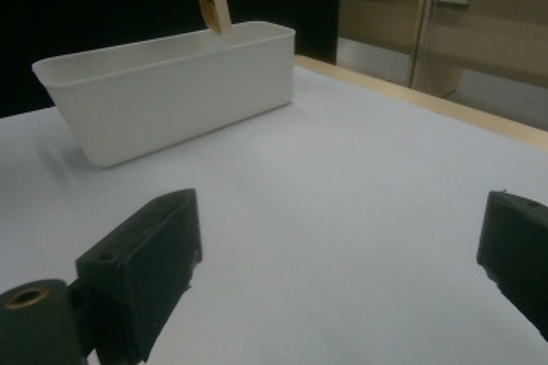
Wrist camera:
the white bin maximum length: 25.5 cm
